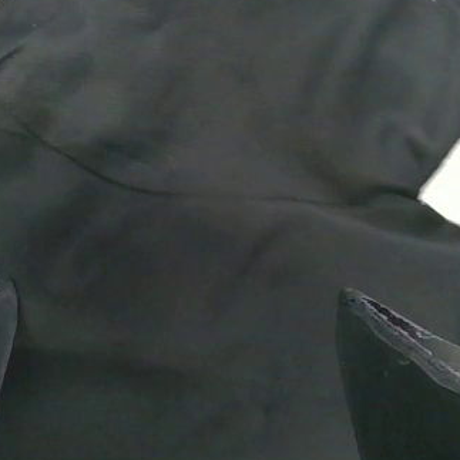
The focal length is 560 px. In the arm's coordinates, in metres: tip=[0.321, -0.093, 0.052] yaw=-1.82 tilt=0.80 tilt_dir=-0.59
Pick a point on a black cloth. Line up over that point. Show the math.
Black cloth: at (187, 136)
Spot straight below the gripper: (138, 269)
Gap right in the image ≈ 0.017 m
Gap up in the image ≈ 0.044 m
Image right, in the arm's axes = (cos(yaw), sin(yaw)) = (cos(-1.82), sin(-1.82)) = (-0.247, -0.969)
Image up, in the arm's axes = (-sin(yaw), cos(yaw)) = (0.969, -0.247)
Move = gap right × image right + gap up × image up = 0.017 × (-0.247, -0.969) + 0.044 × (0.969, -0.247) = (0.038, -0.027) m
New position = tip + move = (0.321, -0.093) + (0.038, -0.027) = (0.359, -0.120) m
Distance to move = √(0.038² + (-0.027)²) = 0.047 m
Lined up before moving (within 0.02 m)? 0.047 ≥ 0.02, so no
